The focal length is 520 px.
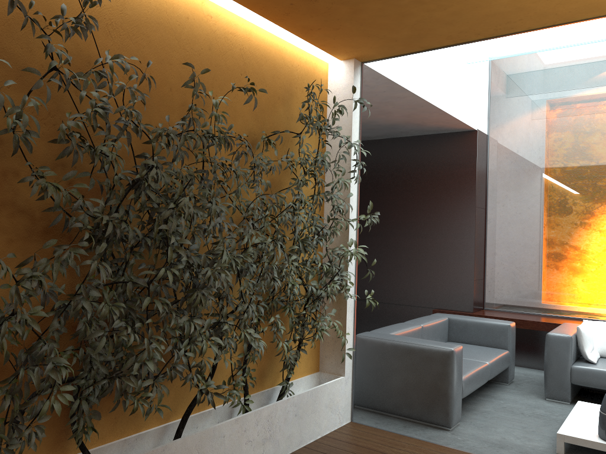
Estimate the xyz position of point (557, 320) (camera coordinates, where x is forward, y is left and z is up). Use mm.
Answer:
(6440, -3119, -1144)

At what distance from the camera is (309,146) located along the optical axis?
13.9 ft

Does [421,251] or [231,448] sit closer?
[231,448]

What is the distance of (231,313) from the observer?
309cm

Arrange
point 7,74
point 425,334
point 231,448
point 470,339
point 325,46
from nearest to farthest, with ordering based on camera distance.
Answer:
point 7,74 < point 231,448 < point 325,46 < point 425,334 < point 470,339

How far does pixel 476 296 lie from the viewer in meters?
6.94

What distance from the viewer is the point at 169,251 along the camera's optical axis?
7.92 feet

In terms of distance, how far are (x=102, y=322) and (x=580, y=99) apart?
21.0ft

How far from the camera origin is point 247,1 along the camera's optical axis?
3.32m

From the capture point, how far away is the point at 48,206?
2.49 m

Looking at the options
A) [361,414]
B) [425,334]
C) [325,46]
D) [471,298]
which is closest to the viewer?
[325,46]

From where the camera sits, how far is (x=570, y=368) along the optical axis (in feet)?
16.4

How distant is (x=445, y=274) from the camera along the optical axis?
7063 millimetres

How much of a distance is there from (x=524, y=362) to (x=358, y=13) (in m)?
4.90

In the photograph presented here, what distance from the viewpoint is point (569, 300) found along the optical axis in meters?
6.61

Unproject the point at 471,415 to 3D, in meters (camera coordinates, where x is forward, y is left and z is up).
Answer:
(4.60, -1.48, -1.66)

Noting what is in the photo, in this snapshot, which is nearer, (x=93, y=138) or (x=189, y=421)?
(x=93, y=138)

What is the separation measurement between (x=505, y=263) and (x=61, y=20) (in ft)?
20.3

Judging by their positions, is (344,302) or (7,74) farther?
(344,302)

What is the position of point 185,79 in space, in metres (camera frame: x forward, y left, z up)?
(3.16, 0.71, 0.89)

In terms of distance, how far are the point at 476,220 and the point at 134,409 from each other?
5.56 metres

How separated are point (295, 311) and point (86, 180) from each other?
173cm

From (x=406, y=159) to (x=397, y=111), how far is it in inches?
59.8
